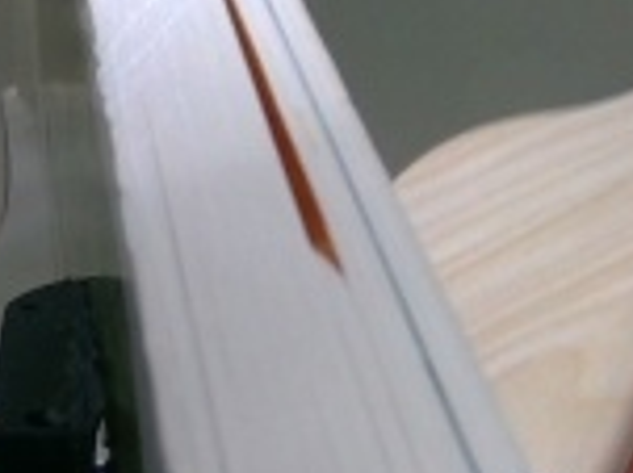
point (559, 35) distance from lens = 116 millimeters.
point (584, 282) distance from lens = 253 millimeters.
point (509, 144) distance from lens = 278 millimeters.
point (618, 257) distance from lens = 260 millimeters.
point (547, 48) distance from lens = 118 millimeters.
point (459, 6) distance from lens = 121 millimeters.
